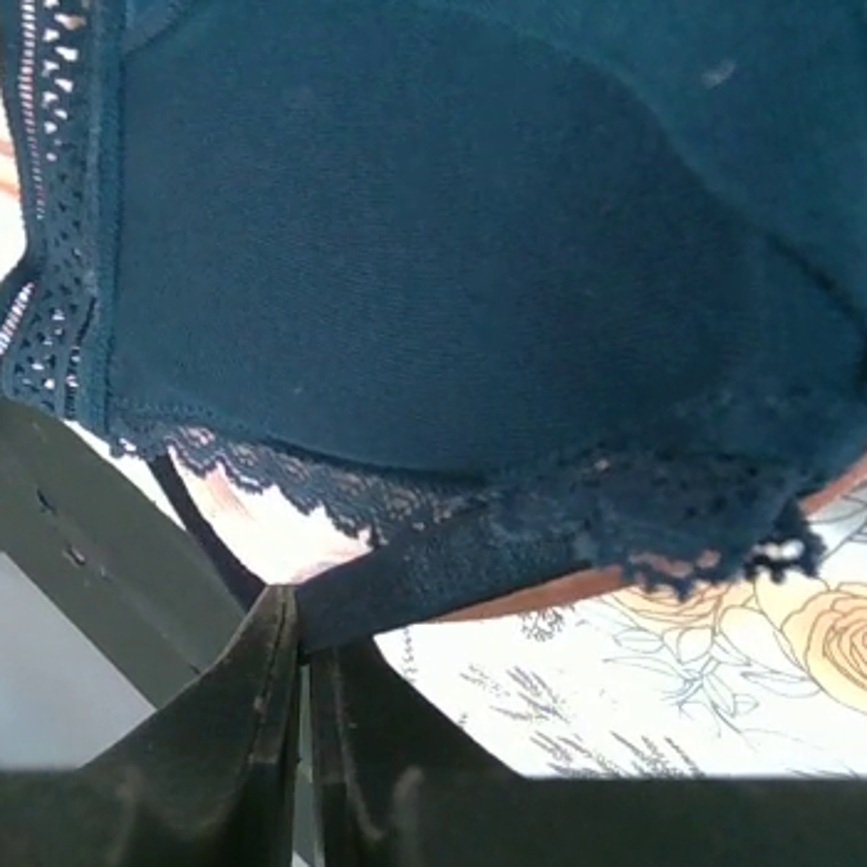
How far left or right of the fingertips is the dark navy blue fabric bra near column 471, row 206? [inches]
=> Approximately 0.8 in right.
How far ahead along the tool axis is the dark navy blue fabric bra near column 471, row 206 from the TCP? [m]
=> The dark navy blue fabric bra near column 471, row 206 is 0.020 m ahead.
